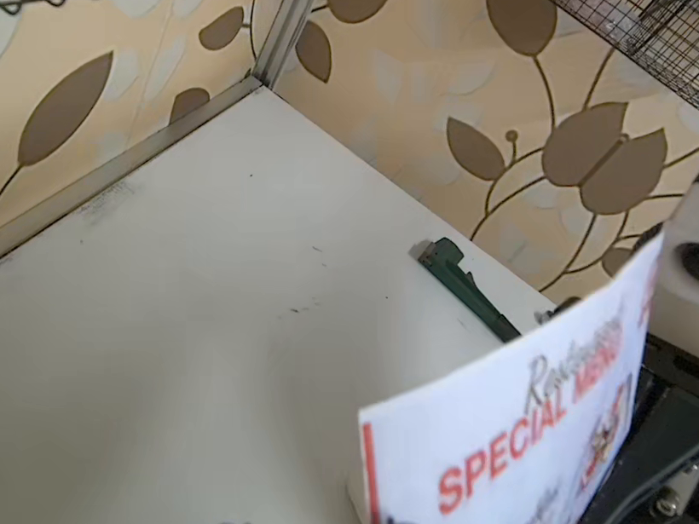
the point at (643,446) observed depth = 22.1 centimetres.
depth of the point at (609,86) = 75.6 centimetres.
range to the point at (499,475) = 12.1 centimetres.
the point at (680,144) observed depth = 76.4 centimetres.
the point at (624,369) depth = 16.7 centimetres.
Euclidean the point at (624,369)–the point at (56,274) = 43.3 centimetres.
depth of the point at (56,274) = 45.9 centimetres.
